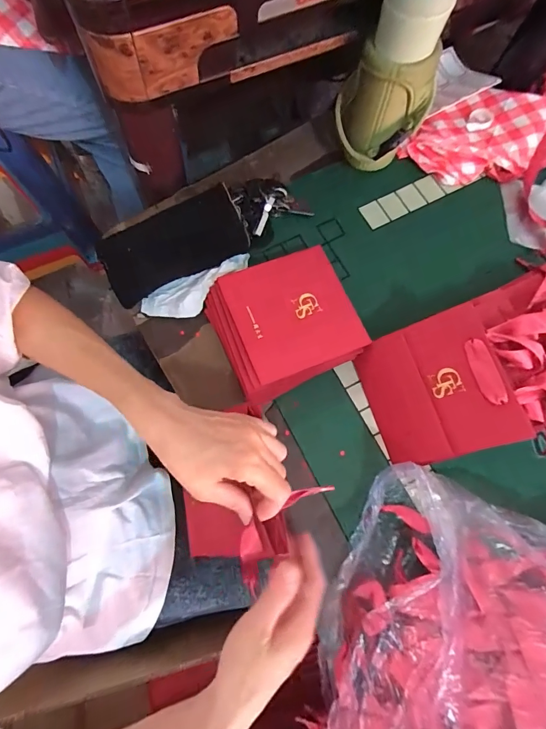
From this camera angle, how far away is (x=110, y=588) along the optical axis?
1.473 feet

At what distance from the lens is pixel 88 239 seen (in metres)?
0.84

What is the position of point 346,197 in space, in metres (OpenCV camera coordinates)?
(0.099, -0.237, 0.527)

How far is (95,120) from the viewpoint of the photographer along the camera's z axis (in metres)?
0.52

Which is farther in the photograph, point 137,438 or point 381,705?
point 137,438

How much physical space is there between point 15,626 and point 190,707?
0.511 feet

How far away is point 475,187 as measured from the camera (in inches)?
21.56

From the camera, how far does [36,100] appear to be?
0.48 metres

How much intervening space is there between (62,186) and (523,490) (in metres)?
0.96

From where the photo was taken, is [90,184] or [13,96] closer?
[13,96]

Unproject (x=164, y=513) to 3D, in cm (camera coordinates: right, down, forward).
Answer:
(-14.8, 19.3, 50.2)

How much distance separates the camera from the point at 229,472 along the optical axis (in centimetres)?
30.3

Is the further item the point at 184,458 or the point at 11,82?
the point at 11,82

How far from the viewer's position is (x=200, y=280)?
1.543ft

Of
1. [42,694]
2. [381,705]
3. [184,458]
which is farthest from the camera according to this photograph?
[42,694]

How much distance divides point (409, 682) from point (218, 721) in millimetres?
155

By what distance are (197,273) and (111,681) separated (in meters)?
0.50

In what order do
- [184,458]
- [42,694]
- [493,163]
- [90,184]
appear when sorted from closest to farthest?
[184,458]
[42,694]
[493,163]
[90,184]

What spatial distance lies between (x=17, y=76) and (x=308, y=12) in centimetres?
38.7

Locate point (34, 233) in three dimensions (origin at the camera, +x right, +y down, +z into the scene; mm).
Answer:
(-528, -292, 762)

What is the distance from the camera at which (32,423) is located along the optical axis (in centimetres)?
34.4

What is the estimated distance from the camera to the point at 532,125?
20.65 inches

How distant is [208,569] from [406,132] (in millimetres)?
591
